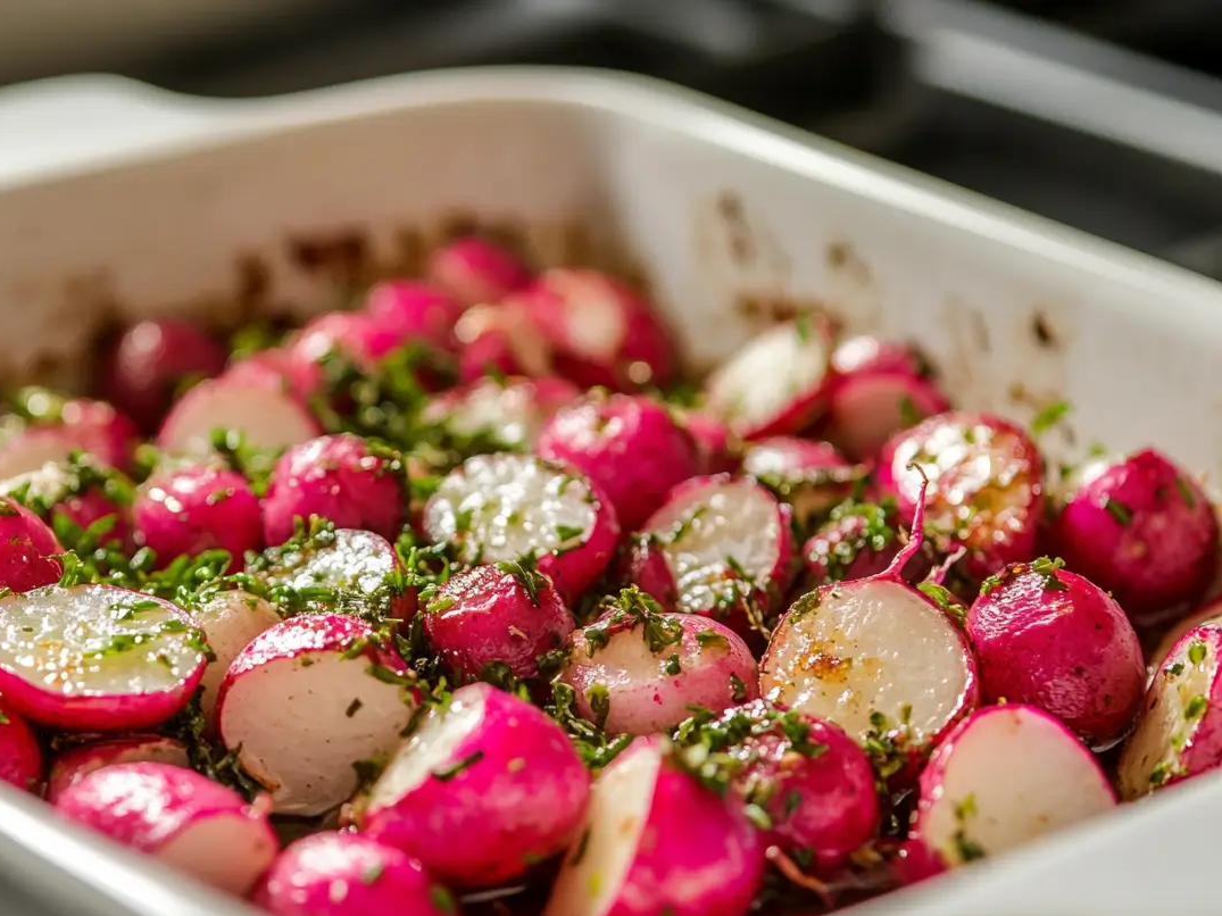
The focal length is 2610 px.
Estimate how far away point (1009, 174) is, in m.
0.544
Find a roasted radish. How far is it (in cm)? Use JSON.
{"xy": [90, 657], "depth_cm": 33.8}
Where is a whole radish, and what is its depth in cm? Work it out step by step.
Pixel: (876, 659)
Edge pixels: (773, 635), (978, 681)
Span in the image = √((978 − 773)² + (681 − 635)²) = 210 px
Real span ≈ 2.8 cm
Distance from the camera = focal length × real span ÷ span in the image = 2610 × 2.8 ÷ 210 = 34.8 cm
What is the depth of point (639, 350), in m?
0.495
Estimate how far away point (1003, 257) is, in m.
0.443
